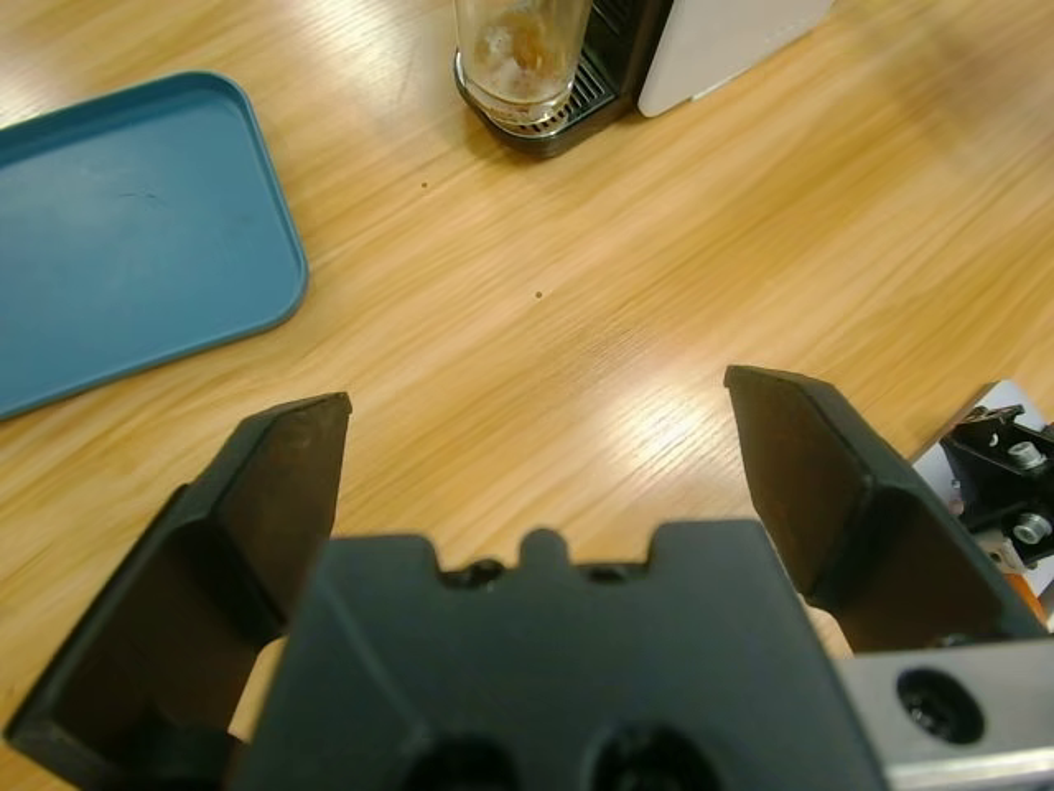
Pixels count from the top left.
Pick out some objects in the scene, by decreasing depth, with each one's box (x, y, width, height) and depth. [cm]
blue plastic tray: [0, 73, 306, 346]; 27.8 cm
black coffee machine: [455, 0, 219, 158]; 26.6 cm
clear drinking glass: [455, 0, 136, 125]; 24.5 cm

